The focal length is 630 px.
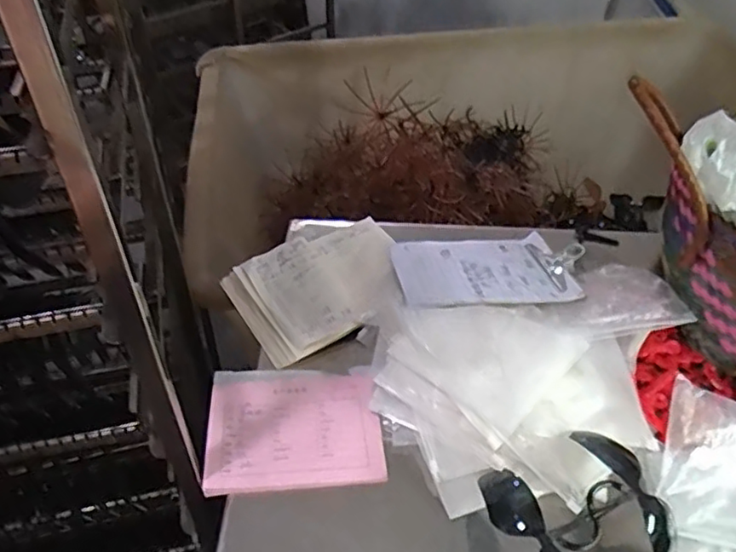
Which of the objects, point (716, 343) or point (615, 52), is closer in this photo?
point (716, 343)

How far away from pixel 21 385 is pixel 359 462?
324 mm

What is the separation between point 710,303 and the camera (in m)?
0.666

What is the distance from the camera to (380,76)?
54.30 inches

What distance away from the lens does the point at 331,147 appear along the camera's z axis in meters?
1.516

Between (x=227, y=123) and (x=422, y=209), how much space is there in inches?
17.79

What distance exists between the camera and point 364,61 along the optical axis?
1.376 m

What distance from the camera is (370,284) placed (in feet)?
2.522

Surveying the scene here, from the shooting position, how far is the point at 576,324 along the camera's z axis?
2.299 feet

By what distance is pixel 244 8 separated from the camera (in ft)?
5.862

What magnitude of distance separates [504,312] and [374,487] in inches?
9.69

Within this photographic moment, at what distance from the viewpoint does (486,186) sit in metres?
1.335

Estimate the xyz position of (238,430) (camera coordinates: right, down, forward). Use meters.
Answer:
(-0.133, 0.158, 0.635)

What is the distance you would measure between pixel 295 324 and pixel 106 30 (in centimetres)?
42.4

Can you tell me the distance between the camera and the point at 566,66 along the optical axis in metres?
1.581

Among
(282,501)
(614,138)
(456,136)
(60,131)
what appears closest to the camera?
(60,131)

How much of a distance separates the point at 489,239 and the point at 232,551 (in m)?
0.516

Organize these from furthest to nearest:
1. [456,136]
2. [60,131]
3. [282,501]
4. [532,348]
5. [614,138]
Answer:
[614,138] > [456,136] > [532,348] > [282,501] > [60,131]

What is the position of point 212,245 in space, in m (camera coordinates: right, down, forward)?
(-0.296, -0.057, 1.181)

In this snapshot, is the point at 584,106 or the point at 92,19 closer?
the point at 92,19

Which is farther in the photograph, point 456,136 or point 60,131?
point 456,136

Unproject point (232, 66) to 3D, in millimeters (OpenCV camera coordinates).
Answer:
(-293, -456, 1349)

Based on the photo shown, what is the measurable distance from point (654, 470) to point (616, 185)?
1.337 meters
